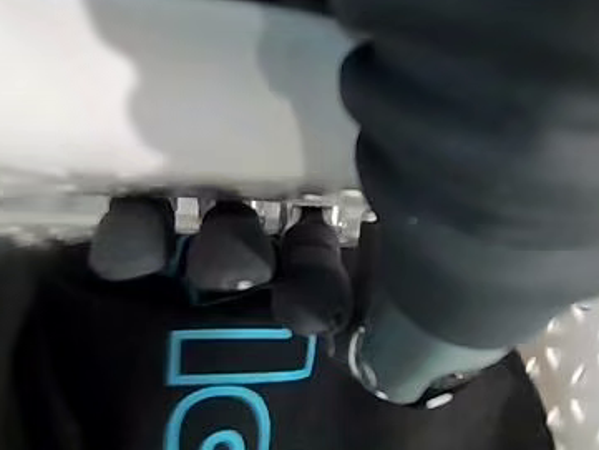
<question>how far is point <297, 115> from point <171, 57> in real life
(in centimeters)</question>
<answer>Around 1.9 cm.</answer>
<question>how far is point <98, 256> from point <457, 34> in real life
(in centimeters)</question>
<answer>Around 8.6 cm.</answer>
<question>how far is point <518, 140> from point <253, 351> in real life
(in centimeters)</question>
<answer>Around 10.9 cm.</answer>
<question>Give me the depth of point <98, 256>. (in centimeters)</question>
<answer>I'd say 10.8 cm.</answer>
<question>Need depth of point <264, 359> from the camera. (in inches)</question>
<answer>I'd estimate 5.6 in.</answer>
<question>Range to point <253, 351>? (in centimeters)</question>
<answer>Close to 14.3 cm.</answer>
